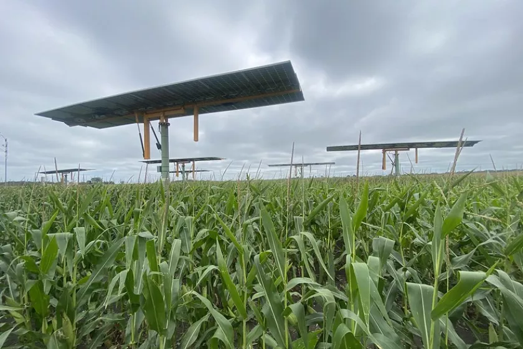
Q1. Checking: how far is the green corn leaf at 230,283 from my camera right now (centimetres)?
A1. 205

